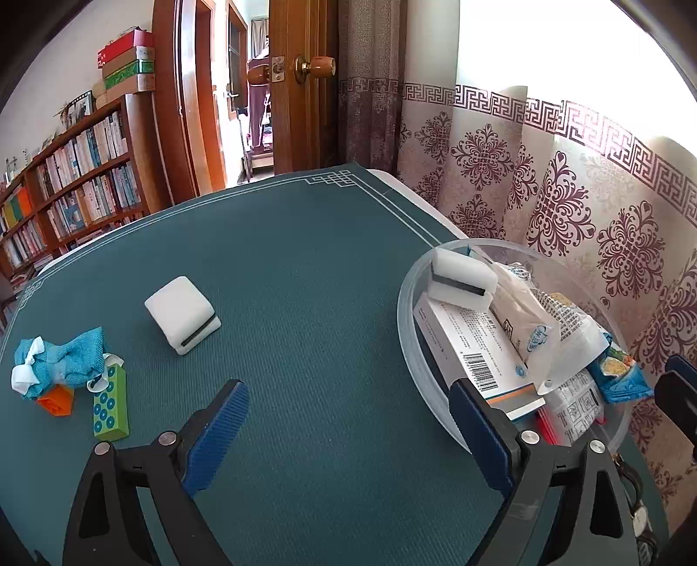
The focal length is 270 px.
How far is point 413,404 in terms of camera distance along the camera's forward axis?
0.536ft

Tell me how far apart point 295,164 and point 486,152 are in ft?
1.285

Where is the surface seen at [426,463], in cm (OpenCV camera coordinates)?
(4.5, 9.4, 13.6)

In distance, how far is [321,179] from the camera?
413 millimetres

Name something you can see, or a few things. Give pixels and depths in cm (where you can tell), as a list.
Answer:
- blue cloth [60,357]
- green block [110,402]
- orange block [54,400]
- barcoded white box [471,344]: 15.5 cm
- white sponge [463,279]: 16.0 cm
- clear plastic bowl [404,313]

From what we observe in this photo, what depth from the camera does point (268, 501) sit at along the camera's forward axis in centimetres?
11.7

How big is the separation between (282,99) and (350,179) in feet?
0.726

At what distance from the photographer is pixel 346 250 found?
274 mm

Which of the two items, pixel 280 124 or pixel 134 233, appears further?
pixel 280 124

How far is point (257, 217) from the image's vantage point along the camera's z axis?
1.055 ft

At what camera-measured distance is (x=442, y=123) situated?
0.534 m

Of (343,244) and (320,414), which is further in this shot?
(343,244)

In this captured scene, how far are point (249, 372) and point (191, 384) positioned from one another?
4.7cm

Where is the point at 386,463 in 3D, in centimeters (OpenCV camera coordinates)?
(2.1, 9.1, 13.7)

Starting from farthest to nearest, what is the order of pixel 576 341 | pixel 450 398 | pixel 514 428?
pixel 576 341 > pixel 450 398 > pixel 514 428

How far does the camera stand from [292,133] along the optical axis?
0.443m

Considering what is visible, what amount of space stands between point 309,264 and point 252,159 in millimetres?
3072

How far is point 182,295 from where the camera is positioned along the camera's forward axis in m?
0.185
